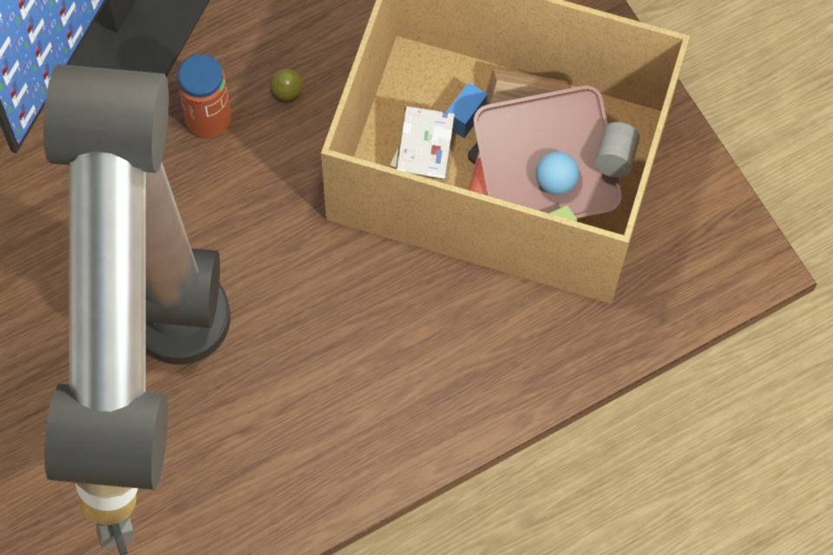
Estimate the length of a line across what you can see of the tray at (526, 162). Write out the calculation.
Physical size: about 15.3 cm
Endpoints: (483, 171), (597, 149)
Apparent size = sqrt((597 - 483)^2 + (171 - 149)^2) = 116 px
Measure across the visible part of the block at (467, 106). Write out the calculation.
Physical size: about 6.6 cm
Endpoints: (452, 129), (480, 90)
Apparent size = sqrt((480 - 452)^2 + (129 - 90)^2) = 48 px
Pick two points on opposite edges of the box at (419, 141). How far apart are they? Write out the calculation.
Physical size: about 6.5 cm
Endpoints: (400, 139), (448, 146)
Apparent size = sqrt((448 - 400)^2 + (146 - 139)^2) = 49 px
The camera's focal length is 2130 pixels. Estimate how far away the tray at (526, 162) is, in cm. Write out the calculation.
Distance from the camera = focal length * physical size / apparent size = 2130 * 15.3 / 116 = 280.9 cm
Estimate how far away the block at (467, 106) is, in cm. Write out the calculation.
Distance from the camera = focal length * physical size / apparent size = 2130 * 6.6 / 48 = 292.9 cm
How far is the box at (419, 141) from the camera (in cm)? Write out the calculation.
Distance from the camera = focal length * physical size / apparent size = 2130 * 6.5 / 49 = 282.6 cm
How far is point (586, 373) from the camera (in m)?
2.809
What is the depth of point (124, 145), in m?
2.089
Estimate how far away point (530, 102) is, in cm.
282.4
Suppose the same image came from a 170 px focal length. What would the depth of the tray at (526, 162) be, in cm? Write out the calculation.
Distance from the camera = focal length * physical size / apparent size = 170 * 15.3 / 116 = 22.4 cm
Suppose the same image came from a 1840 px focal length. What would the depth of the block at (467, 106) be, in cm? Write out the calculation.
Distance from the camera = focal length * physical size / apparent size = 1840 * 6.6 / 48 = 253.0 cm
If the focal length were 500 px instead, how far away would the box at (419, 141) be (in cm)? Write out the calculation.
Distance from the camera = focal length * physical size / apparent size = 500 * 6.5 / 49 = 66.3 cm
